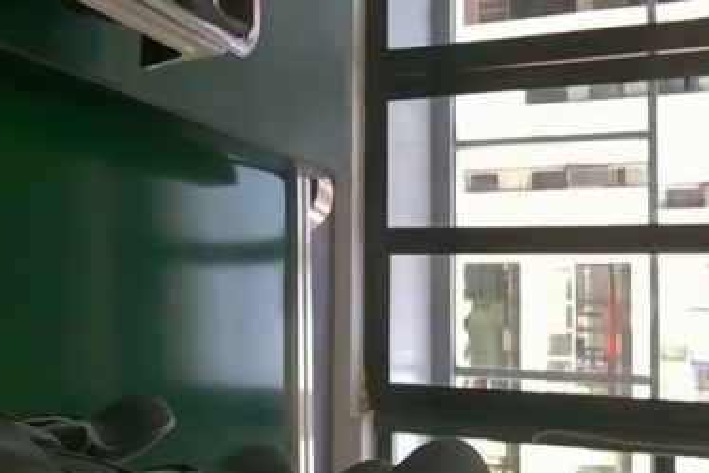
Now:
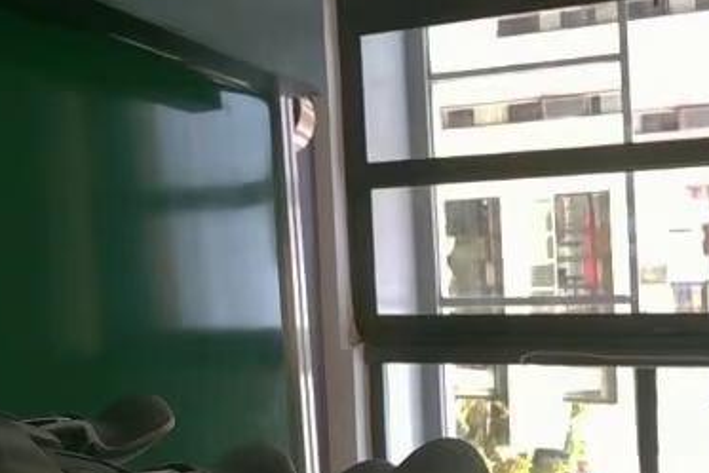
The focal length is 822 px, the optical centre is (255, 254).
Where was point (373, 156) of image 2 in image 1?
[394, 220]
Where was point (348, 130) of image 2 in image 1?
[370, 191]
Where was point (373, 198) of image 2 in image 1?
[392, 262]
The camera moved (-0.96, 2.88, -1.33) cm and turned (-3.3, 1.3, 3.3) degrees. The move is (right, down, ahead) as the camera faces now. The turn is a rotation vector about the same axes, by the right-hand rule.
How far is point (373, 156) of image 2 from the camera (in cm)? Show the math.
Match in image 1: (394, 220)
Lens distortion: small
Corrected for the turn = (394, 220) rotated by (3.3, -1.3, -3.3) degrees = (372, 165)
Disparity in y = 165 - 156 = 9 px, too small to triangulate
Depth by eye ≈ 297.5 cm
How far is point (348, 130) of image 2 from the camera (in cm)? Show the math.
Match in image 1: (370, 191)
Lens distortion: small
Corrected for the turn = (370, 191) rotated by (3.3, -1.3, -3.3) degrees = (347, 137)
Disparity in y = 137 - 130 = 7 px, too small to triangulate
Depth by eye ≈ 297.1 cm
